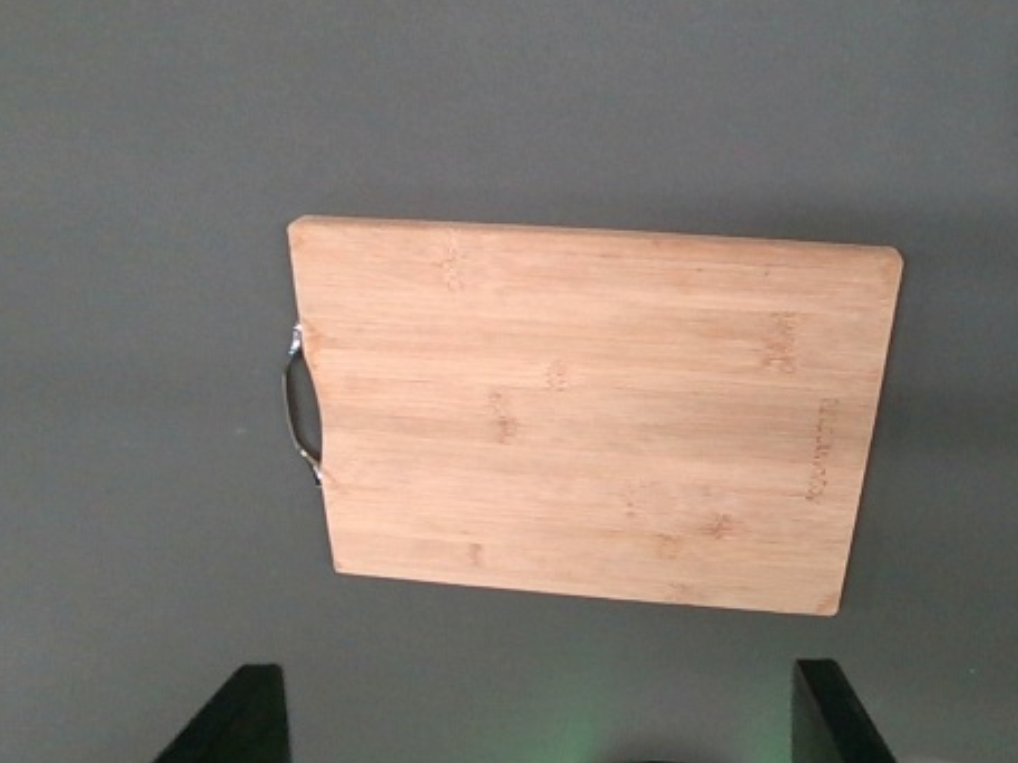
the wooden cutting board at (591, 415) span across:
13 in
